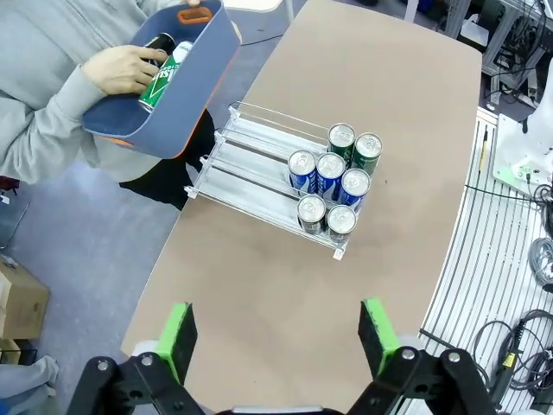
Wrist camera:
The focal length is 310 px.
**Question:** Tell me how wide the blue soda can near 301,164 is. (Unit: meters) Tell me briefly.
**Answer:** The blue soda can near 301,164 is approximately 0.046 metres in width.

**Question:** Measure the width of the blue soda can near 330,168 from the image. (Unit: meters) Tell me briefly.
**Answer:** To grasp the blue soda can near 330,168, the gripper must open about 0.041 metres.

